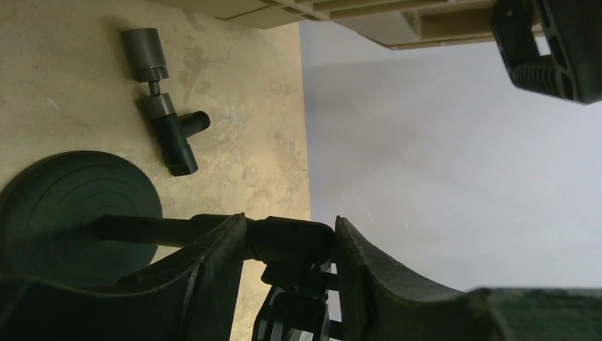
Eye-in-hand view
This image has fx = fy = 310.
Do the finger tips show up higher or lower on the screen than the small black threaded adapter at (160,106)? In the camera image, the finger tips appear lower than the small black threaded adapter at (160,106).
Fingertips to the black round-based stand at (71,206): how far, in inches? Something like 6.1 inches.
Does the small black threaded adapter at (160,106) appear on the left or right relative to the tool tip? I'd say left.
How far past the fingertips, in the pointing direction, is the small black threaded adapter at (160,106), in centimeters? 13.9 centimeters or so.
